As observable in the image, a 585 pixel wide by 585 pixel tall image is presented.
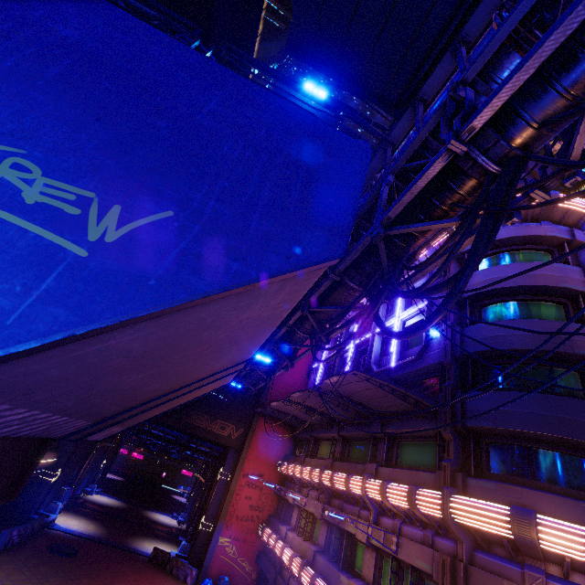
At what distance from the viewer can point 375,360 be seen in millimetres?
18938

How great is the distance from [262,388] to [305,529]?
14.0 meters

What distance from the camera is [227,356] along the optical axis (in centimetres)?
686

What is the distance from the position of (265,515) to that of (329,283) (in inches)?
967

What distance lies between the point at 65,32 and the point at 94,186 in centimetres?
277

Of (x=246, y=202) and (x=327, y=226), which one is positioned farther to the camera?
(x=327, y=226)

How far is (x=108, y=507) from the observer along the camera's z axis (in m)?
32.8

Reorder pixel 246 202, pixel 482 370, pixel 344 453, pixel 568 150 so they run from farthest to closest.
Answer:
pixel 344 453 > pixel 482 370 > pixel 568 150 > pixel 246 202

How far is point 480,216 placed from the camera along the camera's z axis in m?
6.22

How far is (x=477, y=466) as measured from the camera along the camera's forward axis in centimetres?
1048

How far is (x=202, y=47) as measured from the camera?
1368 cm

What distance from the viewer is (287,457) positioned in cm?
2672

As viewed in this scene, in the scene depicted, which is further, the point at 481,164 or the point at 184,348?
the point at 481,164

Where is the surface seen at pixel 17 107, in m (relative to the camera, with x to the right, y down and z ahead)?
(-3.10, -2.09, 3.30)

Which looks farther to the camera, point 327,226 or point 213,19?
point 213,19

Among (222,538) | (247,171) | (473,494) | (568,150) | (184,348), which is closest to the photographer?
(247,171)

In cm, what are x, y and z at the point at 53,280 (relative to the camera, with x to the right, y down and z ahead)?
(-217, -11, 265)

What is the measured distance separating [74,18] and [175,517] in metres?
48.6

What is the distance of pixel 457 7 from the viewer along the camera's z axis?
7340 millimetres

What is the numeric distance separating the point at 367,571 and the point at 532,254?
53.7 feet

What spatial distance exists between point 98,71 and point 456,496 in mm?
13910

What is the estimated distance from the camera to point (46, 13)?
13.4ft

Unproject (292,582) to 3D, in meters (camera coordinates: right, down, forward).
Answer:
(-0.03, 17.78, 17.92)
